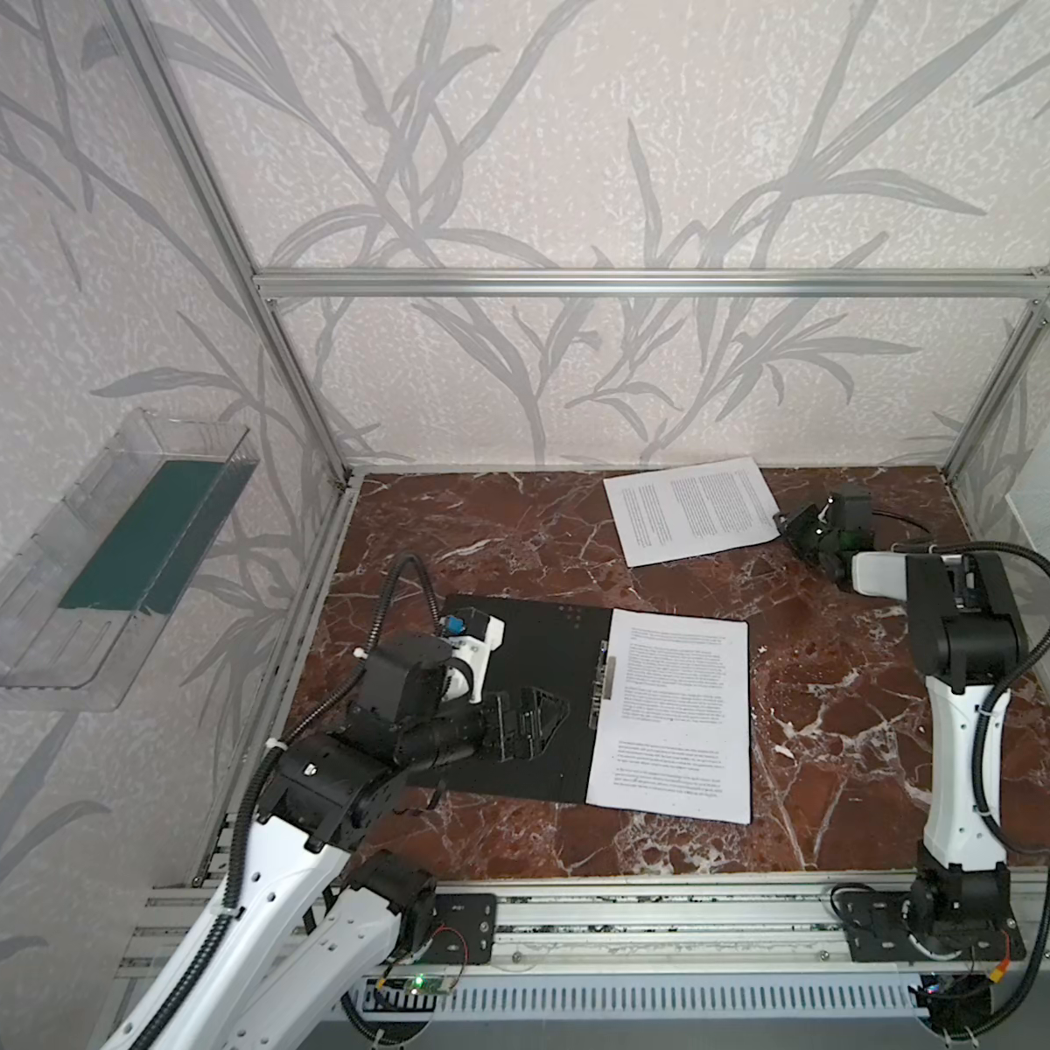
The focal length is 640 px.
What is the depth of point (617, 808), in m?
0.839
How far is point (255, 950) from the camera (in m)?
0.428
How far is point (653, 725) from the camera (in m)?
0.910
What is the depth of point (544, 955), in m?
0.744
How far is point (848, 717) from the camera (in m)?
0.936
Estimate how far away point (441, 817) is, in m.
0.840
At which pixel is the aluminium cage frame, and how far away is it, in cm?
(454, 899), 76.8 cm
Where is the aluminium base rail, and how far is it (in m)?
(773, 926), 0.768 m
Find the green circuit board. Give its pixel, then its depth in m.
(421, 990), 0.715 m
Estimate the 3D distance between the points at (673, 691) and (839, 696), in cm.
24.5
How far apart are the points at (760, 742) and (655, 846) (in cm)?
20.3
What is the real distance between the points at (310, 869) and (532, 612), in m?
0.610
